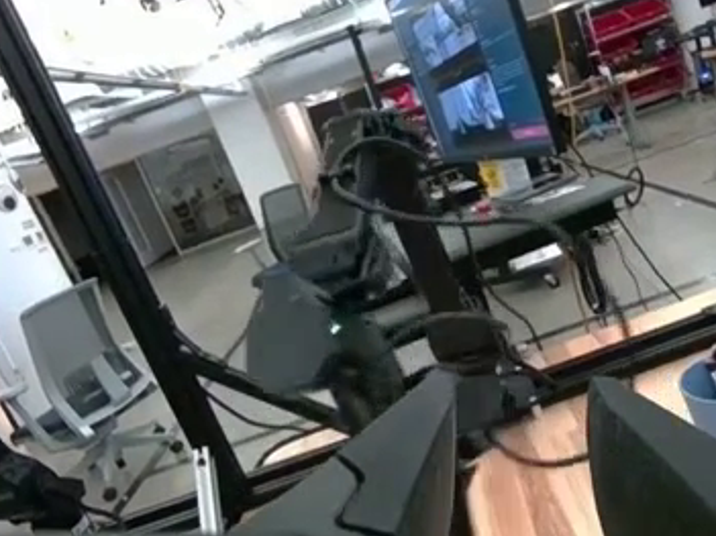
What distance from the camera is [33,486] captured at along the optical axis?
3.018 ft

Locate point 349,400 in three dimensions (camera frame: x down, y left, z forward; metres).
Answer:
(0.094, 0.004, 0.474)

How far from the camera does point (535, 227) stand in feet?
4.049

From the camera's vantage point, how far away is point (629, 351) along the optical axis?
86.5cm

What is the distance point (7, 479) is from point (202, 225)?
15.600 feet

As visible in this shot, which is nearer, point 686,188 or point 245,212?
point 686,188

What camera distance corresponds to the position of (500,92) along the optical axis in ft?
3.837

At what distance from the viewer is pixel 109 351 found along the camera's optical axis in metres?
3.552

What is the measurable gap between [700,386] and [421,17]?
3.522 ft

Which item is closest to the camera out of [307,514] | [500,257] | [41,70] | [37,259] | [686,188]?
[307,514]

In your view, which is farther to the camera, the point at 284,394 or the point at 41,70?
the point at 41,70

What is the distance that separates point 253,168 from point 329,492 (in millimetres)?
5526

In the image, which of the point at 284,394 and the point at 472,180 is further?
the point at 472,180

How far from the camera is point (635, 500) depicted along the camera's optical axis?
3.04 inches

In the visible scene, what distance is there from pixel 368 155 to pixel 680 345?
0.499m

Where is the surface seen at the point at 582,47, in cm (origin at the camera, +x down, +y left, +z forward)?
(-182.6, -186.0, 532.9)

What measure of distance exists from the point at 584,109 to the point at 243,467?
17.499 feet

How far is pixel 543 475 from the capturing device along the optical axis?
701mm

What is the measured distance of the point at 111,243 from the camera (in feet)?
2.732

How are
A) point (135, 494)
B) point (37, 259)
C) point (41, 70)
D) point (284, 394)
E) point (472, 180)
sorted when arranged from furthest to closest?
point (37, 259) → point (135, 494) → point (472, 180) → point (41, 70) → point (284, 394)

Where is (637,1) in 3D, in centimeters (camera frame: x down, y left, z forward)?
(-218.6, -227.8, 518.8)

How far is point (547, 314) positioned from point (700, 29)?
10.440 feet

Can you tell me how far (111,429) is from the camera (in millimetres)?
3531
